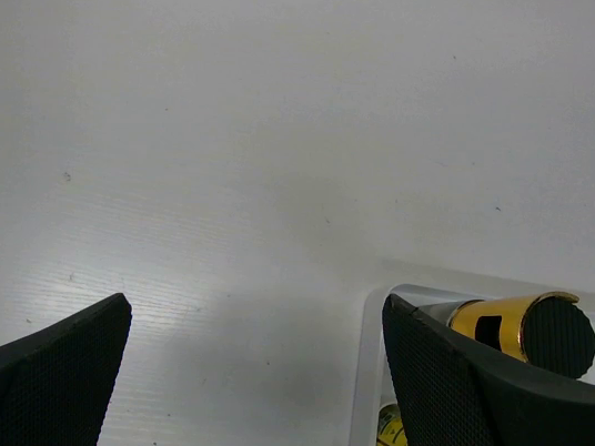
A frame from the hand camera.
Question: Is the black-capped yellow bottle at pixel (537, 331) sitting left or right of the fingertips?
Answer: Looks like right.

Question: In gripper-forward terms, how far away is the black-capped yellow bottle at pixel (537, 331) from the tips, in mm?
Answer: Something like 13 mm.

